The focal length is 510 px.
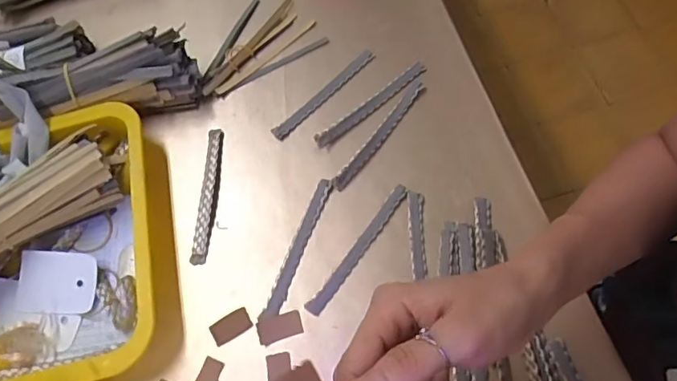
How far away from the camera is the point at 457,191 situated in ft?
1.562

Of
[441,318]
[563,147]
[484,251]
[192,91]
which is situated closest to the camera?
[441,318]

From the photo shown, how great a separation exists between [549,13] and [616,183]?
1.268 metres

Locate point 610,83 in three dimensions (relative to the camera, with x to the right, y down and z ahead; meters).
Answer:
(0.749, -0.295, 1.375)

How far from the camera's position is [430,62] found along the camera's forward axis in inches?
21.22

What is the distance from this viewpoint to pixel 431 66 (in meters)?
0.536

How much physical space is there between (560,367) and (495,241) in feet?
0.356

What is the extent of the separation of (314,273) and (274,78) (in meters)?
0.224

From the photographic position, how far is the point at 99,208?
479 millimetres

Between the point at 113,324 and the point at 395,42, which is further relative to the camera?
the point at 395,42

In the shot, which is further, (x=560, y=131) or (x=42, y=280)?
(x=560, y=131)

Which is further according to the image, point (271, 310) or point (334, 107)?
point (334, 107)

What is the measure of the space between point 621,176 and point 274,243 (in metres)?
0.289

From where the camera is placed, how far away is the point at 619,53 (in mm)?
1420

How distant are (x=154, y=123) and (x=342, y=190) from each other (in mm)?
217

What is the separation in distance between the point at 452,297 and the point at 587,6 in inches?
58.44

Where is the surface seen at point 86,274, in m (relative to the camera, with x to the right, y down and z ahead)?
(-0.224, 0.075, 0.466)

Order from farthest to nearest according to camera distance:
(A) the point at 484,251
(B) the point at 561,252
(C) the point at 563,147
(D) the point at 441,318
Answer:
1. (C) the point at 563,147
2. (A) the point at 484,251
3. (B) the point at 561,252
4. (D) the point at 441,318

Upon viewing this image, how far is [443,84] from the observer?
0.525m

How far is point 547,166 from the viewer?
4.160 ft

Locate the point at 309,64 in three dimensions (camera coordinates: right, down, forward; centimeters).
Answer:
(-3.2, -14.0, 56.2)

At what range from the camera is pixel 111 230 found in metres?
0.496

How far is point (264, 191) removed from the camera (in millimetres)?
503
